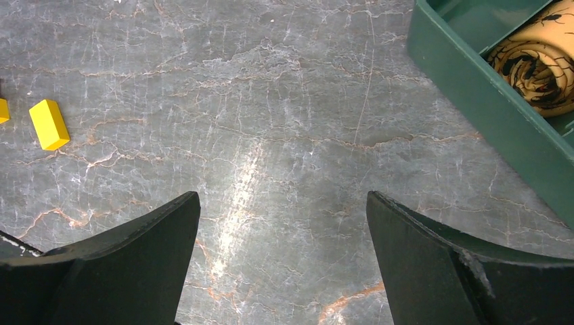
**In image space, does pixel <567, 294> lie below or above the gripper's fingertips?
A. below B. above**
A

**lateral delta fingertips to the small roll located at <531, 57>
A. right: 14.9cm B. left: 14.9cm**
A

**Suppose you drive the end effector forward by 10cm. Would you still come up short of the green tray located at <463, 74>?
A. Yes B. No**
B

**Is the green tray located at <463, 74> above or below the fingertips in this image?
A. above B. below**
A

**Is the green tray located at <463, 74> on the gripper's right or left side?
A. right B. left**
A

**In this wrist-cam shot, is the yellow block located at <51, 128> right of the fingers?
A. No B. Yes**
A

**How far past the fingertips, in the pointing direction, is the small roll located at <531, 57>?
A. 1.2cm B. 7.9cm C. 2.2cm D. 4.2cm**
B

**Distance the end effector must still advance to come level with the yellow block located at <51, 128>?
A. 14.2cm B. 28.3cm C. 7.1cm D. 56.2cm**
A

